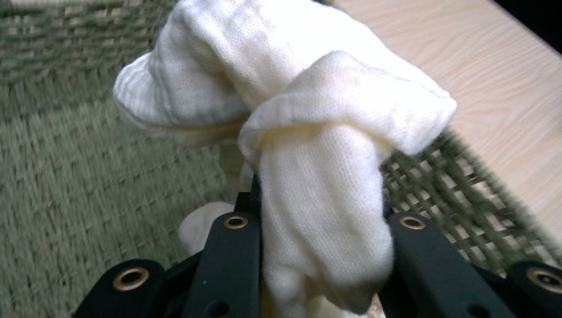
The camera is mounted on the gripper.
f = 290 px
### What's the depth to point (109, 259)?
Roughly 18.9 cm.

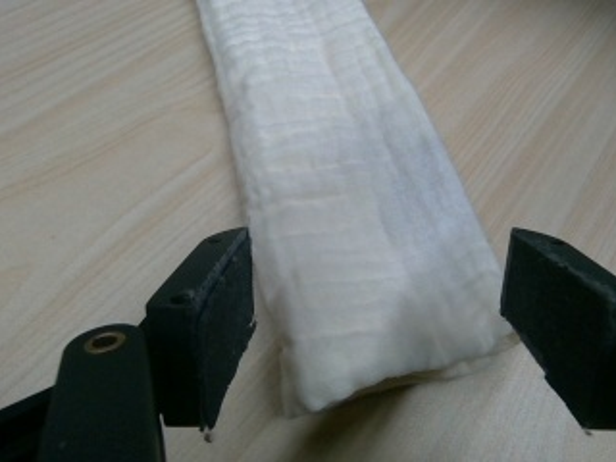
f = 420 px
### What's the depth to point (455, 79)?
Roughly 19.2 cm.

